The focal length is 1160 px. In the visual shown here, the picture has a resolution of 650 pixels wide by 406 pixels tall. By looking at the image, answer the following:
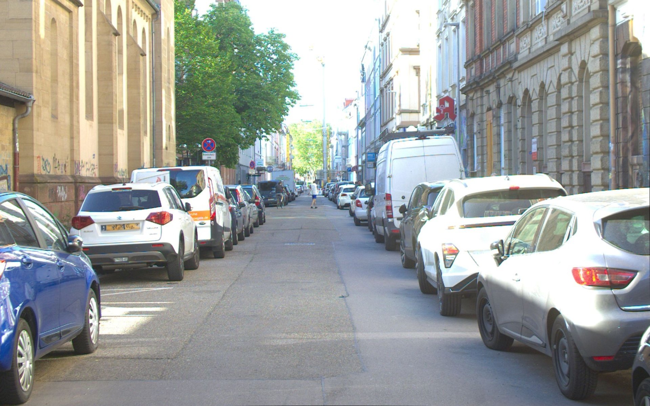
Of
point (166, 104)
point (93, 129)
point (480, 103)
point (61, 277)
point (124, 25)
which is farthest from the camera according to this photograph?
point (166, 104)

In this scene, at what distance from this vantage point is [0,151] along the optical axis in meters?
24.5

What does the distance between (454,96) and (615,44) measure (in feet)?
91.2

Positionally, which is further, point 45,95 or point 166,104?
point 166,104

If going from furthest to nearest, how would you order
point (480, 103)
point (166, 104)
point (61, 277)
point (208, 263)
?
point (166, 104) → point (480, 103) → point (208, 263) → point (61, 277)

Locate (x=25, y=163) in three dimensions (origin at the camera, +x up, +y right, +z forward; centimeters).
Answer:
(79, -671, 2622)

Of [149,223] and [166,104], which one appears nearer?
[149,223]

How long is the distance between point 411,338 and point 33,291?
4.62 meters

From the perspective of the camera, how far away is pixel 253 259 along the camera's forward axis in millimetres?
23202

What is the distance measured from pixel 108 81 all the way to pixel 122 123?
1.40 metres

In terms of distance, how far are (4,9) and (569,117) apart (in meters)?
13.2

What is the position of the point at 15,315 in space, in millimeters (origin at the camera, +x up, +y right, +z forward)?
(-775, -2048, 7734)

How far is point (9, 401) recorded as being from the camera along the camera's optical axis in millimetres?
7807

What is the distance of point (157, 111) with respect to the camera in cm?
4870

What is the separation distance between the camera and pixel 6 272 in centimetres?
784

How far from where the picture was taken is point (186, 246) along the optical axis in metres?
18.2

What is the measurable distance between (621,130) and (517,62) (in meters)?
10.5

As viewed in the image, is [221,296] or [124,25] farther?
[124,25]

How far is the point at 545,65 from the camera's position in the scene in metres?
29.3

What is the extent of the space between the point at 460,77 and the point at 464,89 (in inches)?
66.4

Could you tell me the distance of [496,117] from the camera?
37584 mm

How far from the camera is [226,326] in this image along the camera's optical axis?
12.4 m

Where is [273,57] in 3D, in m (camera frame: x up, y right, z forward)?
(8.54, -2.98, 70.42)
